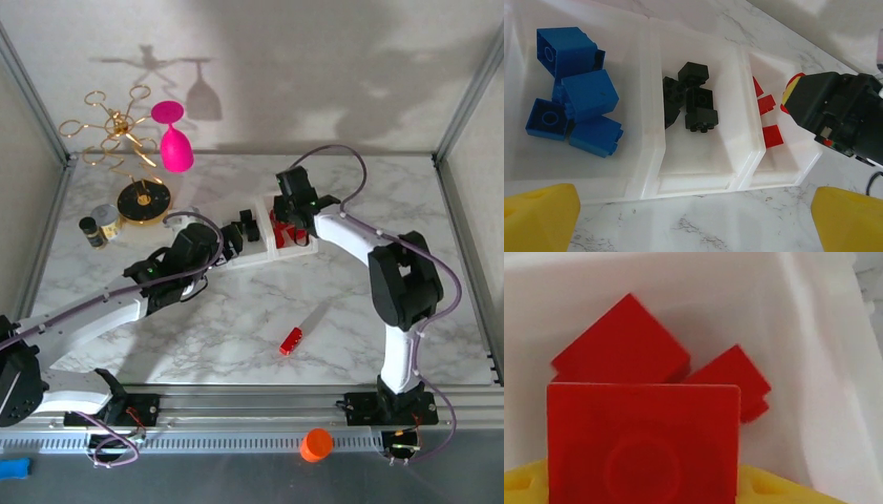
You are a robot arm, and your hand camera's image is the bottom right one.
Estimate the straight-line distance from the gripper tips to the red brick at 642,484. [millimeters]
22 millimetres
